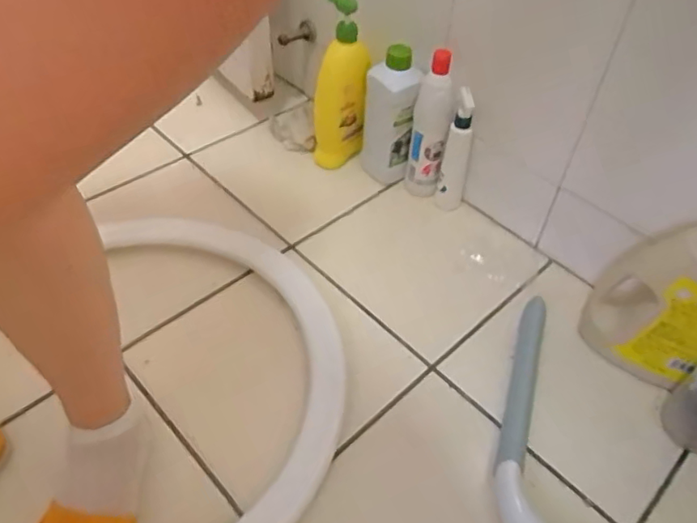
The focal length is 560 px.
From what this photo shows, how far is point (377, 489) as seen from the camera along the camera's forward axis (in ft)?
2.229

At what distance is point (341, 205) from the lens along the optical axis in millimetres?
1057

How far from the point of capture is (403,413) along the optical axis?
73.6cm

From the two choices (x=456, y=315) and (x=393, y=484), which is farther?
(x=456, y=315)

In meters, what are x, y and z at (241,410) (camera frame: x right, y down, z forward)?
(-0.138, 0.193, 0.738)

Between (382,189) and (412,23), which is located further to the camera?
(382,189)

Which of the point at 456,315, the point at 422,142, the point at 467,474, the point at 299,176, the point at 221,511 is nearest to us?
the point at 221,511

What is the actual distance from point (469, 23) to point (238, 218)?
51.3cm

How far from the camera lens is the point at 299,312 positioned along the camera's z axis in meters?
0.806

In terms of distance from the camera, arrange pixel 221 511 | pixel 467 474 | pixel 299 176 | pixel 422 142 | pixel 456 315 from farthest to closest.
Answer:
pixel 299 176
pixel 422 142
pixel 456 315
pixel 467 474
pixel 221 511

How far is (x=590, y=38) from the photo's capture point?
0.815m

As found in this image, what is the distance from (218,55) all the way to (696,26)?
2.339ft

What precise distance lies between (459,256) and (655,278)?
0.317 m

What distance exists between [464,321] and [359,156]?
39.0 centimetres

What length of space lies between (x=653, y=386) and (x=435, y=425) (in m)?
0.291

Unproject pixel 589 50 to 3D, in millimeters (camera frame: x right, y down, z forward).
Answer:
(350, -306, 801)

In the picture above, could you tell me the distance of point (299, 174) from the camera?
1105 millimetres

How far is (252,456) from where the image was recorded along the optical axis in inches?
27.39

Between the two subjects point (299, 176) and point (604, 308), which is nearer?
point (604, 308)

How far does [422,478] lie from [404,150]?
1.740 ft

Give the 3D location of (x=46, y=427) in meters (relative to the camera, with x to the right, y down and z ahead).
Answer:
(-0.363, 0.200, 0.699)

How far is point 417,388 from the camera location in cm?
75.4

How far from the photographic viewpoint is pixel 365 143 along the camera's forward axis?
3.335ft
